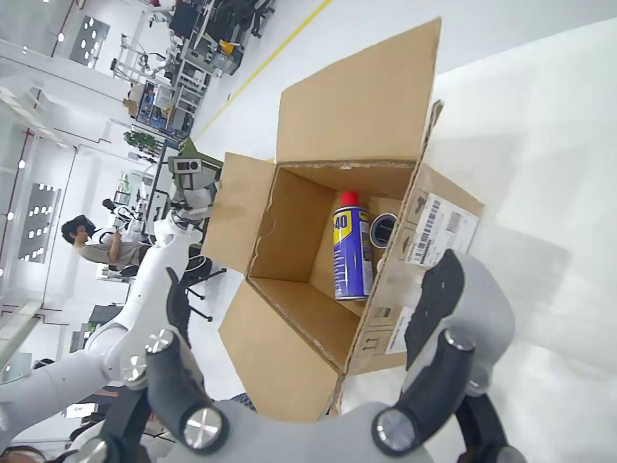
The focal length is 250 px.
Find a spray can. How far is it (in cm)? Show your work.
Position in the image: (353, 257)
Edge pixels: (333, 246), (370, 245)
Size in pixels = √((370 − 333)² + (246 − 245)²) = 37 px
Real size ≈ 6.4 cm
Distance = focal length × real size / size in pixels = 250 × 6.4 / 37 = 43.2 cm
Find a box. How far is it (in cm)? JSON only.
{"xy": [353, 126], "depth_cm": 29.3}
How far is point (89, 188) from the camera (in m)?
5.20
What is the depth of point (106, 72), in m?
4.53
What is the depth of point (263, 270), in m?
0.52
